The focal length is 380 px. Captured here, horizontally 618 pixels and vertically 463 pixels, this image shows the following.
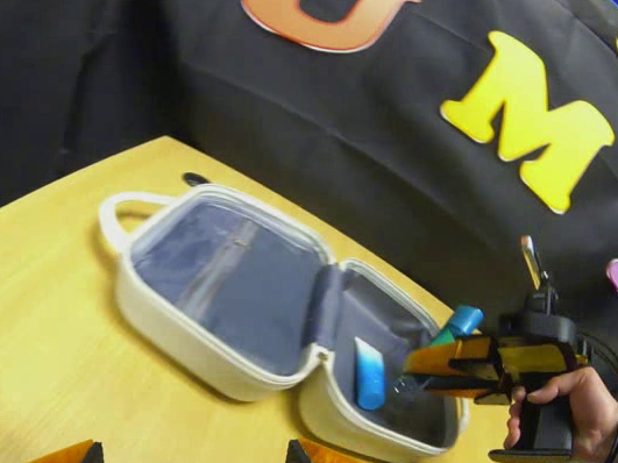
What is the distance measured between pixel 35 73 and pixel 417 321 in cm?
84.2

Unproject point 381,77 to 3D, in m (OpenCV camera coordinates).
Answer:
(0.151, -0.324, 0.634)

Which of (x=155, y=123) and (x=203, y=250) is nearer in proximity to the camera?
(x=203, y=250)

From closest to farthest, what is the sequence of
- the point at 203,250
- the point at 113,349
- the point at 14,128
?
the point at 113,349, the point at 203,250, the point at 14,128

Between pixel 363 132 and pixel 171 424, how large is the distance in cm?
61.9

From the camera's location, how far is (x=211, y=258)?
38.0cm

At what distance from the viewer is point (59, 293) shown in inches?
10.64

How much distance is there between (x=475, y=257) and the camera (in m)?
0.74

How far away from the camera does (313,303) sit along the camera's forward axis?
0.41 meters

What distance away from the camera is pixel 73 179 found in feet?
1.37

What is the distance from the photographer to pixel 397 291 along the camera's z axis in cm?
53.1

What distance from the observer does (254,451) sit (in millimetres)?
259

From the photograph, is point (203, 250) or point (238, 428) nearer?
point (238, 428)

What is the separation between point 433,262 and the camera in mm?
773

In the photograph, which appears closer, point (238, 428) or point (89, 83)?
point (238, 428)

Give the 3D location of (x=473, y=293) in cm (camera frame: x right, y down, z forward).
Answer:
(38.4, 13.9, 78.9)

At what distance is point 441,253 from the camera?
75.9 cm

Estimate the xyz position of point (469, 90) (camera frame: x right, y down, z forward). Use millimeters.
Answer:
(318, -307, 612)

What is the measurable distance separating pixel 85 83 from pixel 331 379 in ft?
2.48

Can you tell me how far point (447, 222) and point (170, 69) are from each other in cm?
63.6

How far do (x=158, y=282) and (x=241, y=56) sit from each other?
1.786 feet

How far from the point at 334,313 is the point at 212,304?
13.6 cm

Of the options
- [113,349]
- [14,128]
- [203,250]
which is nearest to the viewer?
[113,349]
